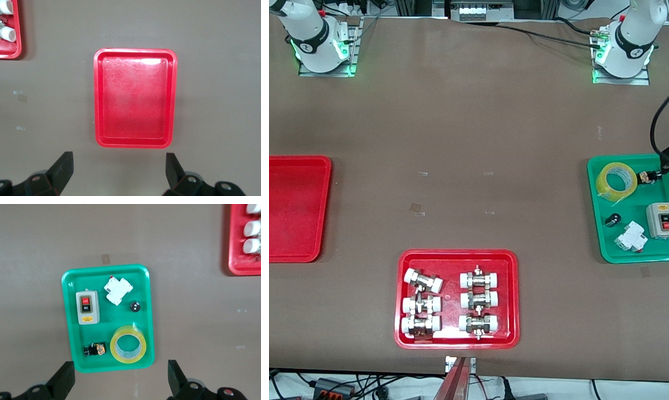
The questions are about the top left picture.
Prompt: Is the tray @ [135, 102] more than 100 millimeters wide, edge to edge?
Response: Yes.

Prompt: Work out how far the tray @ [135, 102] is from the camera's viewpoint.
Response: 547 millimeters.

